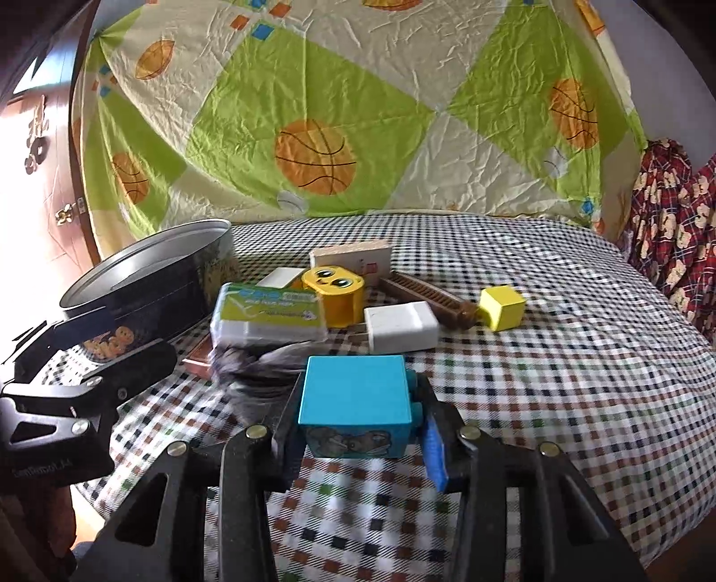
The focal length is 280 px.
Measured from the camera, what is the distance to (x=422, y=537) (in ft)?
0.279

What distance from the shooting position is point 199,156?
1.501 ft

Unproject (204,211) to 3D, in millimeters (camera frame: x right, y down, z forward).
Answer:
(-366, -228, 541)

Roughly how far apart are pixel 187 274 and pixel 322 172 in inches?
13.91

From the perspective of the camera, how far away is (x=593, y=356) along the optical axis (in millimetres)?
160

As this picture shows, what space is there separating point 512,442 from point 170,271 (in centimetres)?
28.1

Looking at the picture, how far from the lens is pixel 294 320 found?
0.180m

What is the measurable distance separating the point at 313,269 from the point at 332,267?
0.017 metres

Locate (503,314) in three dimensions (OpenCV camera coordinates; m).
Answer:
(0.110, 0.005, 0.194)

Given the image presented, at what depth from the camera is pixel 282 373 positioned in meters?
0.141

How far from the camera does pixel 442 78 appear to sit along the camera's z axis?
349 millimetres

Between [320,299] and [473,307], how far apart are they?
0.400 feet

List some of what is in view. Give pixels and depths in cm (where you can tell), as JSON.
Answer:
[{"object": "pale wooden block", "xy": [351, 259], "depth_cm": 25.8}, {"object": "green-labelled clear box", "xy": [268, 315]}, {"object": "white charger", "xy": [400, 327], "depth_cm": 18.3}, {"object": "yellow smiley block", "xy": [333, 291], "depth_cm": 21.0}, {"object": "teal toy block", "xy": [355, 396], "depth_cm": 9.2}, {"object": "brown ridged bar", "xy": [425, 297], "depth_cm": 22.4}]

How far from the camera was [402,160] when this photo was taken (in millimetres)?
450

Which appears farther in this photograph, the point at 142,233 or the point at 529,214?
the point at 142,233

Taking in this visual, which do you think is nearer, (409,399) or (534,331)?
(409,399)

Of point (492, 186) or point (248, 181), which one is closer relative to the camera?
point (492, 186)

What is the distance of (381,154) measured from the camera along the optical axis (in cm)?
44.6
